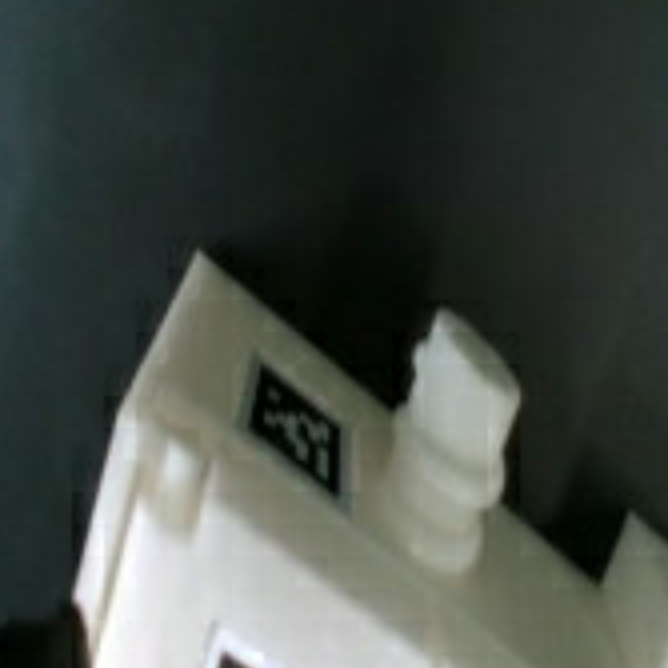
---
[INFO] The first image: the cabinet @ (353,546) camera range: 11.7 cm
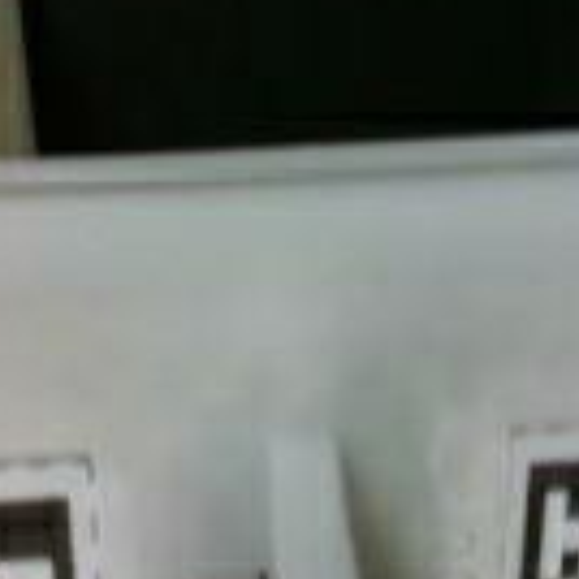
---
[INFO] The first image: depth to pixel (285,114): 15.2 cm
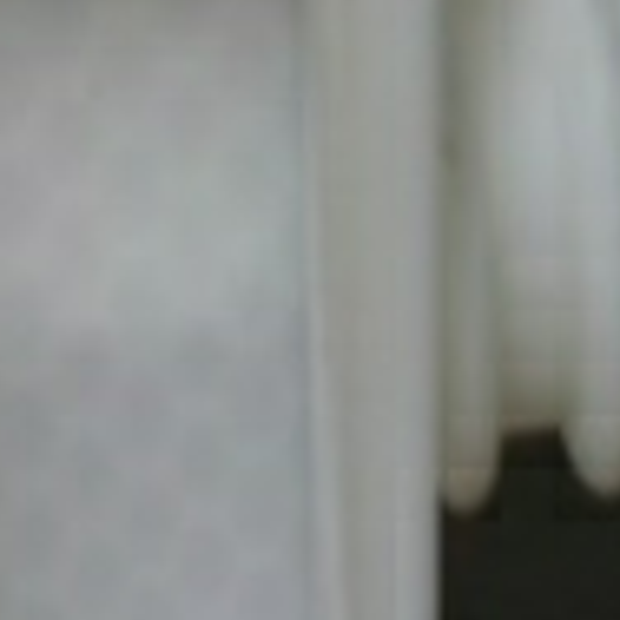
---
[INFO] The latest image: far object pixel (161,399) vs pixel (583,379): pixel (161,399)
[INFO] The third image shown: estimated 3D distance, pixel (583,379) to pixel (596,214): 0.6 cm
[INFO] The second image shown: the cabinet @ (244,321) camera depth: 7.0 cm
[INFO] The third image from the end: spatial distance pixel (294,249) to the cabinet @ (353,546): 5.5 cm
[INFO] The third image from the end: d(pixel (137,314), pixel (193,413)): 5.5 cm
